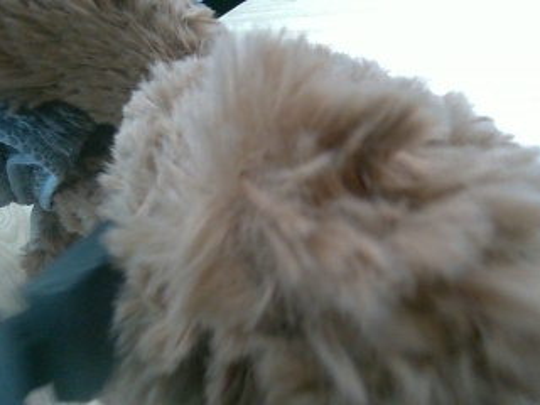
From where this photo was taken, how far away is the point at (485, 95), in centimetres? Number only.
23.1
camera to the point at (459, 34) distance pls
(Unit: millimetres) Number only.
298
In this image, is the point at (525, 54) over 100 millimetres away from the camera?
yep
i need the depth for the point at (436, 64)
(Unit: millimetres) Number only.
279
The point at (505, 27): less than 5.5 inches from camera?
nope
